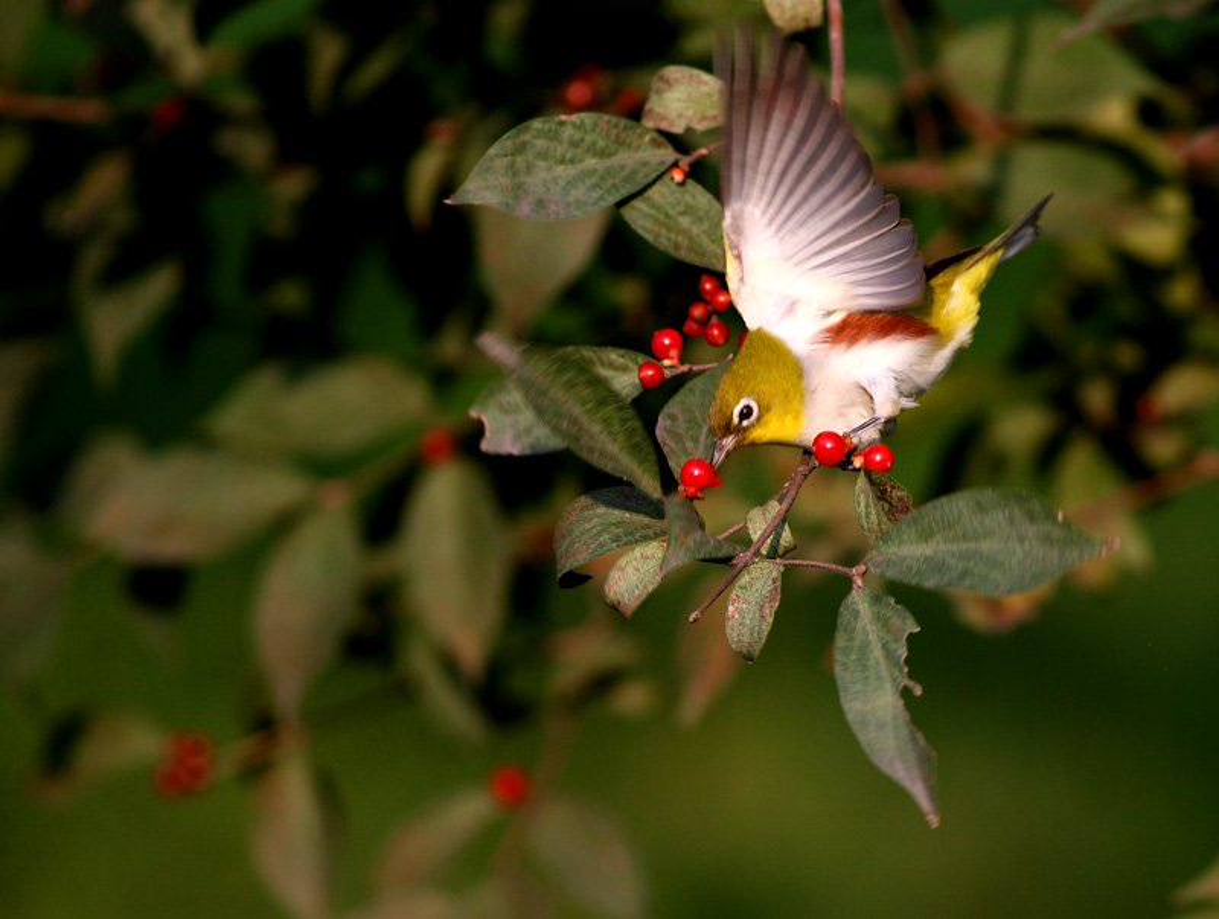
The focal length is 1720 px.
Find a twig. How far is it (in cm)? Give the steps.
Location: (762, 535)
Opposite edges: (697, 621), (812, 459)
Size in pixels = √((812 − 697)² + (621 − 459)²) = 199 px
Real size ≈ 3.5 cm
Depth = focal length × real size ÷ size in pixels = 1720 × 3.5 ÷ 199 = 30.3 cm
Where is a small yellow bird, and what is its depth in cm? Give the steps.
Location: (826, 268)
Opposite edges: (774, 37), (866, 442)
Size in pixels = √((866 − 774)² + (442 − 37)²) = 415 px
Real size ≈ 8.0 cm
Depth = focal length × real size ÷ size in pixels = 1720 × 8.0 ÷ 415 = 33.2 cm
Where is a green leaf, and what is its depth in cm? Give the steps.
Location: (983, 544)
Opposite edges: (873, 547), (1102, 541)
Size in pixels = √((1102 − 873)² + (547 − 541)²) = 229 px
Real size ≈ 3.8 cm
Depth = focal length × real size ÷ size in pixels = 1720 × 3.8 ÷ 229 = 28.5 cm
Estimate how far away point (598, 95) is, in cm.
46.7
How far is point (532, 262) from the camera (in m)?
0.426
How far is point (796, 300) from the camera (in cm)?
33.8
